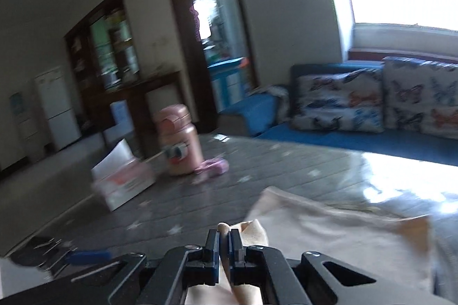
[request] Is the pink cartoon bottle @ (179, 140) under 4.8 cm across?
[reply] nope
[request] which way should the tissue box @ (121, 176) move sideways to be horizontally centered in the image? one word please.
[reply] right
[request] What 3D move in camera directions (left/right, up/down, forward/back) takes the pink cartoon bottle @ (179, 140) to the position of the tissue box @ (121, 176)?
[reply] left 12.1 cm, down 7.7 cm, back 3.4 cm
